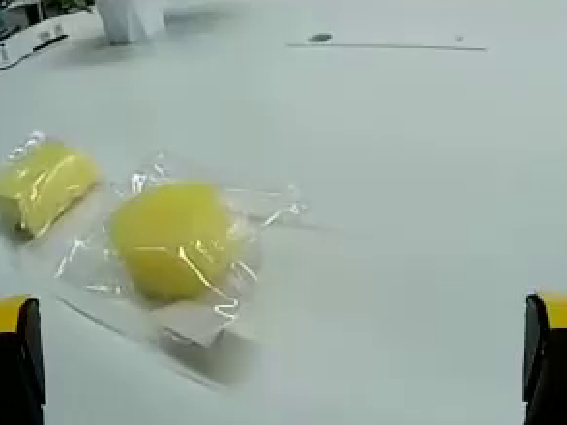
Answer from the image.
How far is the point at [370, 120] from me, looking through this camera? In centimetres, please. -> 37.1 centimetres.
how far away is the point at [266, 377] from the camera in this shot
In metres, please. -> 0.199 metres.
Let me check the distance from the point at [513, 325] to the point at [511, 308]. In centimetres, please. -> 1.1 centimetres.
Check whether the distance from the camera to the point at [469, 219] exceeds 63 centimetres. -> No.
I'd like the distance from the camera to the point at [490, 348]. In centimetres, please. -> 18.4 centimetres.
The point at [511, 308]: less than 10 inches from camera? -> Yes.
